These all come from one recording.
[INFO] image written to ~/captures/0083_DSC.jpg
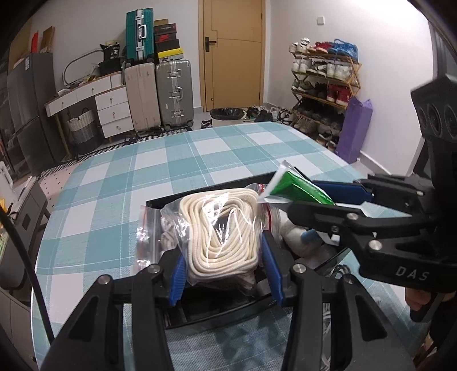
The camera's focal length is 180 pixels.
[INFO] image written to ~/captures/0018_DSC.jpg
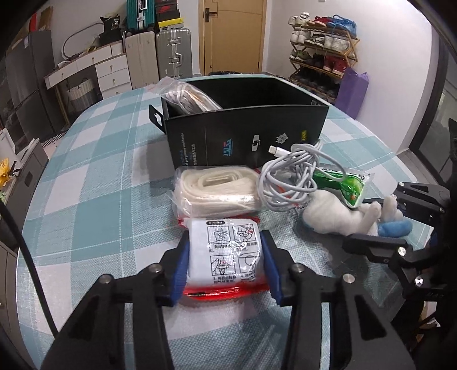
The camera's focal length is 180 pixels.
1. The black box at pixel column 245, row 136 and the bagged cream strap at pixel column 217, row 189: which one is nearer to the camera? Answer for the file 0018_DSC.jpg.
bagged cream strap
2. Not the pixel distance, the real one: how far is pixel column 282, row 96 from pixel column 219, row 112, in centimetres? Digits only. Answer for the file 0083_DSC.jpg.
129.8
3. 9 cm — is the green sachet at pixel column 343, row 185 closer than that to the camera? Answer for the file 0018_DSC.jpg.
No
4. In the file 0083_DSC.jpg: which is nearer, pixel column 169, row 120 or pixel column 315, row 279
pixel column 315, row 279
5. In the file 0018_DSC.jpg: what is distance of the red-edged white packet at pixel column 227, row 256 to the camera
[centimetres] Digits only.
10.0
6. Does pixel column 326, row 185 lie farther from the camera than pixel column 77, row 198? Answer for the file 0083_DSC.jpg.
No
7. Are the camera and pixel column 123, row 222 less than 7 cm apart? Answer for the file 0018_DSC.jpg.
No
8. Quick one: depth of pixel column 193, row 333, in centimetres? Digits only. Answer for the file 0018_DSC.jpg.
8.5
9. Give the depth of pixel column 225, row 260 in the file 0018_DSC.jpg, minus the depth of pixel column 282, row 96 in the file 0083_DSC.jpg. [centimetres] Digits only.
-192.2
